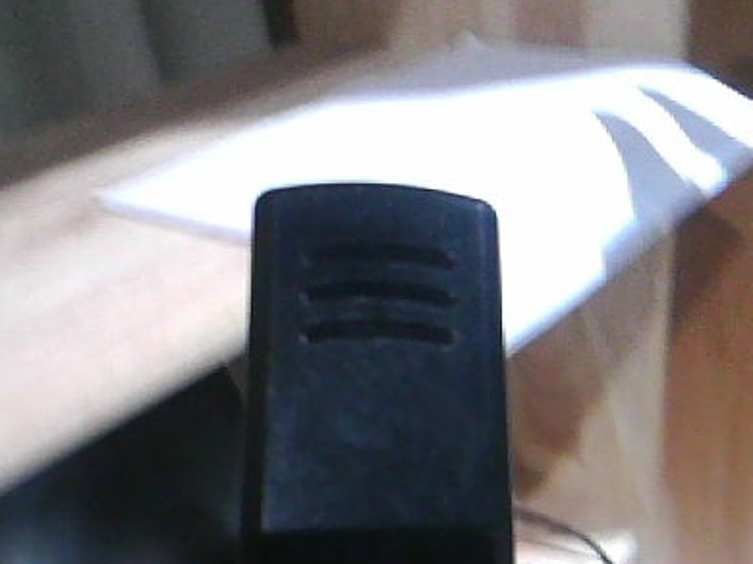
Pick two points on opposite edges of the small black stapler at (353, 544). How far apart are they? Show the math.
Real size ≈ 2.7 cm
Edges: (243, 539), (511, 552)
Size in pixels = √((511 − 243)² + (552 − 539)²) = 268 px
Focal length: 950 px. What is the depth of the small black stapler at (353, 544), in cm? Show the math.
Distance = focal length × real size / size in pixels = 950 × 2.7 / 268 = 9.6 cm
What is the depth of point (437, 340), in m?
0.105
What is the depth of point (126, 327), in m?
0.313
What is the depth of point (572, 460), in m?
0.662
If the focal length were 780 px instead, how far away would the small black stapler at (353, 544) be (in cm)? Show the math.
Distance = focal length × real size / size in pixels = 780 × 2.7 / 268 = 7.9 cm
